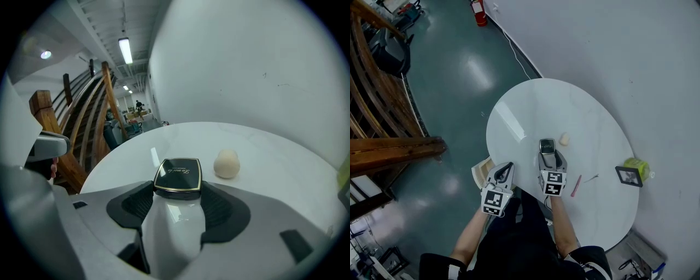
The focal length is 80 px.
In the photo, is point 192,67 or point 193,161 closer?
point 193,161

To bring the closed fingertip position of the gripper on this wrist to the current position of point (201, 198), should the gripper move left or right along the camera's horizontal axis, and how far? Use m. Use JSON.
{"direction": "right", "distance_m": 0.036}

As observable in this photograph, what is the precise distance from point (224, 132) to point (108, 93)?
9.218 ft

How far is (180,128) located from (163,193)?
28.8 centimetres

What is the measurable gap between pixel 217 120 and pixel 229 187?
1.775 ft

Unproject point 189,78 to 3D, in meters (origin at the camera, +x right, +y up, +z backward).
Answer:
(0.108, 0.564, -0.640)

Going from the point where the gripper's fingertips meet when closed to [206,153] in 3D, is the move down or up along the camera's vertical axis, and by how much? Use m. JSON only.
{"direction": "up", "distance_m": 0.024}

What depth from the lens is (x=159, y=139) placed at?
0.294 meters

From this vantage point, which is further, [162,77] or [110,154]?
[162,77]

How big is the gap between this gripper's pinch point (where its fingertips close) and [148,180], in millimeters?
71

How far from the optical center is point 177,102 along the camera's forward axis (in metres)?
1.060

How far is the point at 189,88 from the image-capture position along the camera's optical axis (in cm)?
68.9

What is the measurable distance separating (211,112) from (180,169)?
22.04 inches

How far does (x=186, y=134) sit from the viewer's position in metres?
0.299

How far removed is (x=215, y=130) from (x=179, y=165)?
0.245 m

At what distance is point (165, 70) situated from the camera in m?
1.071

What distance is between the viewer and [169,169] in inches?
4.35

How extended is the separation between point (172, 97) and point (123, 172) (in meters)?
1.243

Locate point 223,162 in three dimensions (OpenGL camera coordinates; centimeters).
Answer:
(6.9, -3.1, -11.3)

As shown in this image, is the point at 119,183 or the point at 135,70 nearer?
the point at 119,183

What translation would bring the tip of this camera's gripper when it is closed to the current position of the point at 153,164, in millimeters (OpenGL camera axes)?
(-48, 0, -77)

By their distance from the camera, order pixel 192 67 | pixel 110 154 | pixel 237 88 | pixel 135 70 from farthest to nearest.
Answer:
pixel 135 70
pixel 192 67
pixel 237 88
pixel 110 154

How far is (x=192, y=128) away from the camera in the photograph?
34.1 centimetres

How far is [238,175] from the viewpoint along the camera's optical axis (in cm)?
12.3

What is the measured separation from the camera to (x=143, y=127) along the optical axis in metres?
3.418

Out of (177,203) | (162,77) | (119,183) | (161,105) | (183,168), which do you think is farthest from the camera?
(161,105)

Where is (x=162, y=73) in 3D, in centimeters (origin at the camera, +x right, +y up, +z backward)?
(-28.2, 123.9, -126.1)
